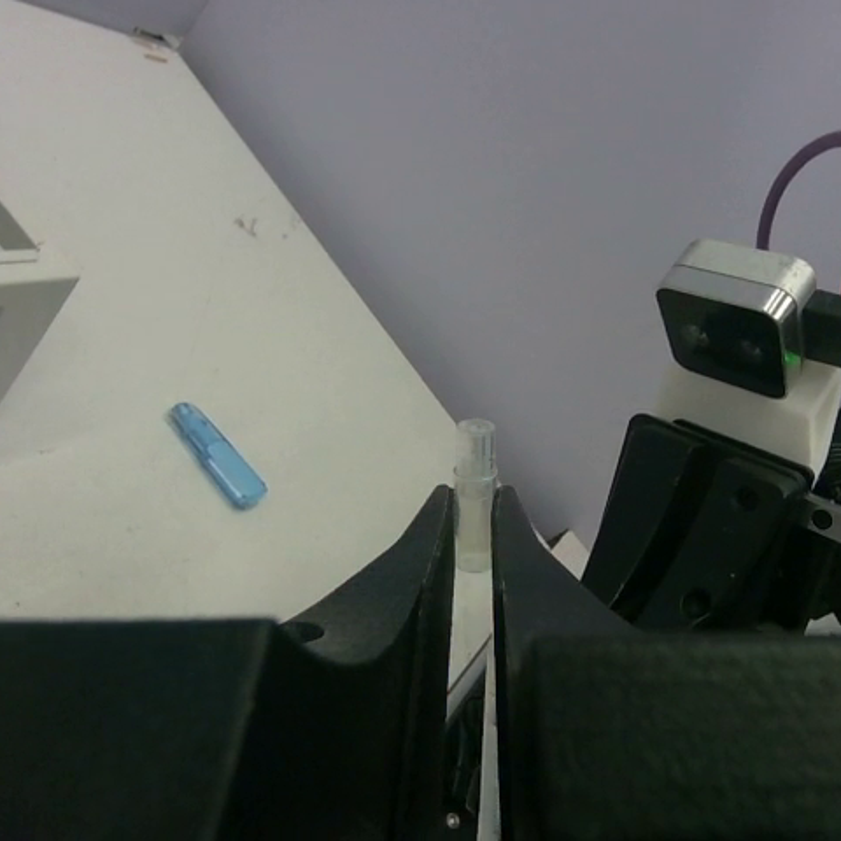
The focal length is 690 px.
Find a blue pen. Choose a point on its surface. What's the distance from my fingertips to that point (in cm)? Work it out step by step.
Where the fingertips would meet: at (468, 538), depth ≈ 14.8 cm
Blue pen: at (218, 456), depth ≈ 45.8 cm
Ahead = object depth − fingertip depth = 45.8 − 14.8 = 31.0 cm
Right of the fingertips ≈ -18.6 cm
Down from the fingertips ≈ -0.4 cm
Straight-line distance = √(ahead² + right² + down²) = √(31.0² + (-18.6)² + (-0.4)²) = 36.2 cm
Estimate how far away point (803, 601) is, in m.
0.21
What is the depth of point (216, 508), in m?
0.45
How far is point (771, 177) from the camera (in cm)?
61.4
